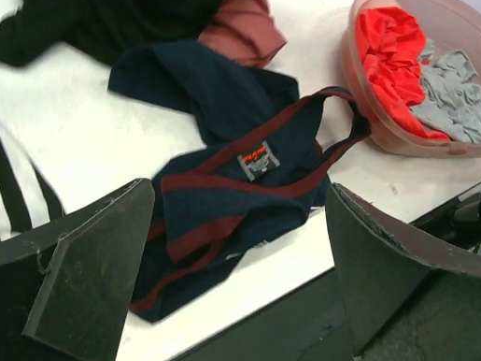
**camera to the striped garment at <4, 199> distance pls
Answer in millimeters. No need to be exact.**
Approximately 382 mm

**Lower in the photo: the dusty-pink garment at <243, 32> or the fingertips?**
The fingertips

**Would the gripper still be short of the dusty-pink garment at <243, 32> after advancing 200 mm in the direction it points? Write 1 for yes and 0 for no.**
1

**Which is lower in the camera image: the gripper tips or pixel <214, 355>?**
Pixel <214, 355>

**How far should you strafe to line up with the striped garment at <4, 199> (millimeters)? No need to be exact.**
Left: 256 mm

